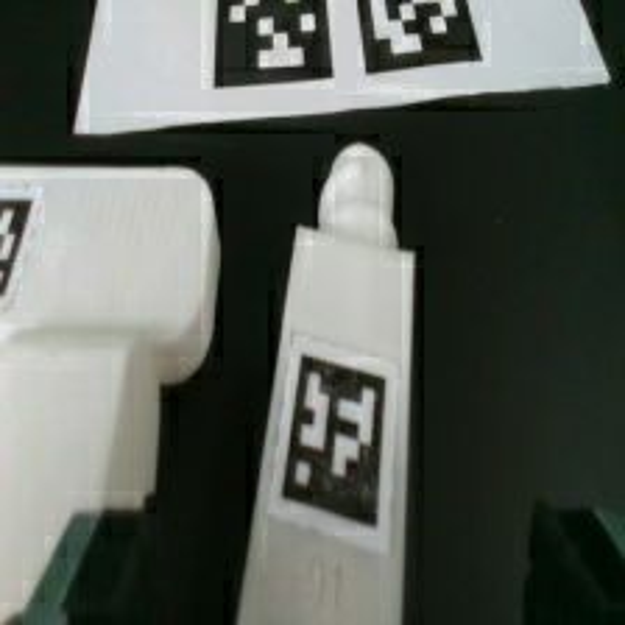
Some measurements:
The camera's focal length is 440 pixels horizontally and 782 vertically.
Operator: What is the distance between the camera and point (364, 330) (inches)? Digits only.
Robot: 4.1
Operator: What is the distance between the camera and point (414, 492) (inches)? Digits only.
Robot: 4.9
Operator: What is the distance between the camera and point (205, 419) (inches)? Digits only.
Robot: 5.2
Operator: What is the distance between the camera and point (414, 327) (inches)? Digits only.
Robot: 5.6
